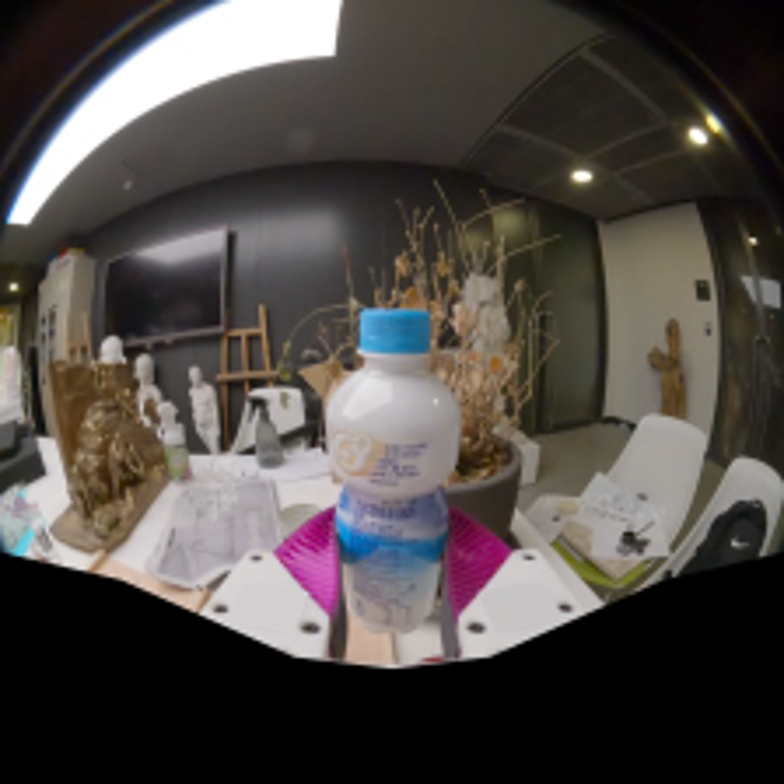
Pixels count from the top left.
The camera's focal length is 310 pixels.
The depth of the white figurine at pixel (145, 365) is 1.944 metres.
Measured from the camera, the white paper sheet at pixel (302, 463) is 0.842 metres away.
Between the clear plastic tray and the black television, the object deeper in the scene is the black television.
